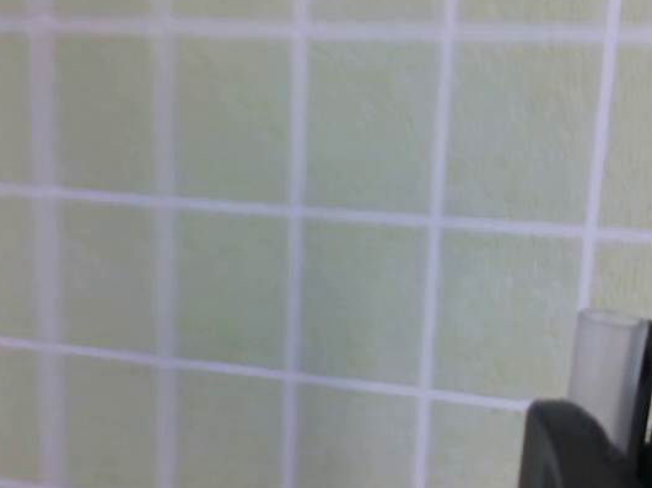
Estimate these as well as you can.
Input: Checking: how far is the spot at pixel 14,435 from my camera right now, in centimeters? Roughly is fine.
Output: 23
Input: How far away from the viewer does the spot at pixel 421,369 sit, in centimeters? Roughly is fine.
Output: 20
Input: Depth estimate for the spot at pixel 86,160, please. (Unit: centimeters) Roughly is fine.
Output: 21
Input: For this image, determine the depth of the spot at pixel 403,277. (Unit: centimeters) Roughly is fine.
Output: 20
Input: Roughly how far is the spot at pixel 14,435 from the spot at pixel 458,274 in the actual scene, in centimeters? Roughly is fine.
Output: 15
Input: Please estimate how far the spot at pixel 188,150 lies from the spot at pixel 403,277. (Unit: centimeters) Roughly is fine.
Output: 7
Input: what is distance of the spot at pixel 458,274 to the camera
(Unit: centimeters) Roughly is fine.
Output: 19
